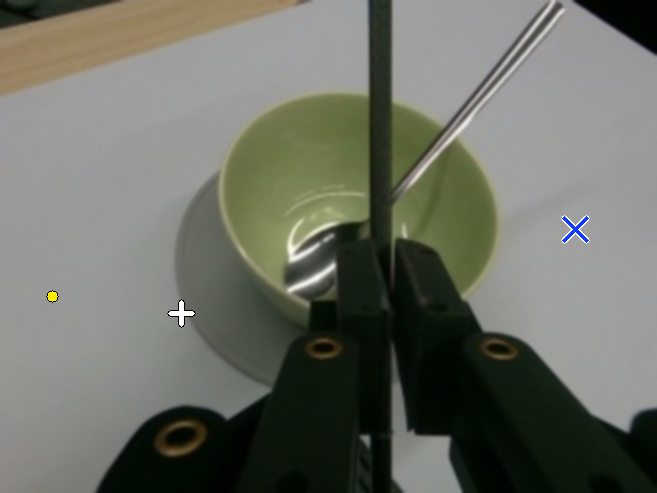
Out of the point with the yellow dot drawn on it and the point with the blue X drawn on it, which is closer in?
The point with the yellow dot drawn on it.
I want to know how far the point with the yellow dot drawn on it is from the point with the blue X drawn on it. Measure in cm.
30.8 cm.
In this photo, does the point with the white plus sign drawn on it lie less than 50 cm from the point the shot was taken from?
Yes.
